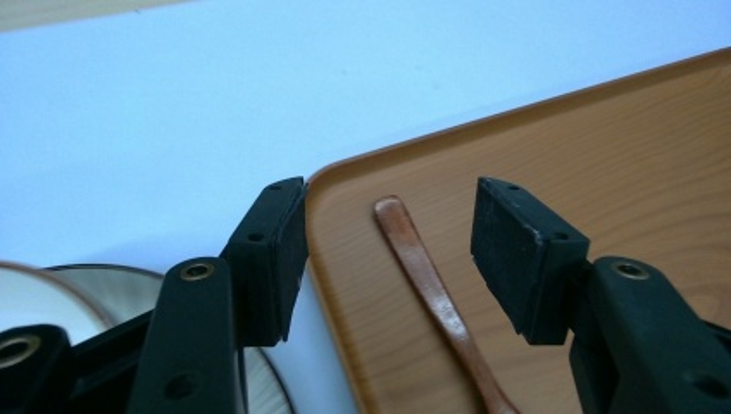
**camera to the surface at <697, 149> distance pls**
Roughly 24.3 centimetres.

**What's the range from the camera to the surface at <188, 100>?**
Close to 22.8 centimetres.

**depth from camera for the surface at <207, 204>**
I'd estimate 19.6 centimetres.

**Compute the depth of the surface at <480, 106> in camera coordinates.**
24.9 centimetres from the camera.

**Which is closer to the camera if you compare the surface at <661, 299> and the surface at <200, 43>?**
It's the surface at <661, 299>.

